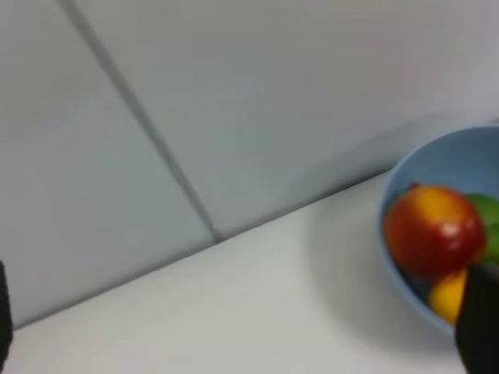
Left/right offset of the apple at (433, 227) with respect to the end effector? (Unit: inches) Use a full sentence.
The lateral offset of the apple at (433, 227) from the gripper fingertips is 6.2 inches to the right.

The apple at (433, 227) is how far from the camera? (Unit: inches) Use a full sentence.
From the viewpoint of this photo, the apple at (433, 227) is 16.2 inches away.

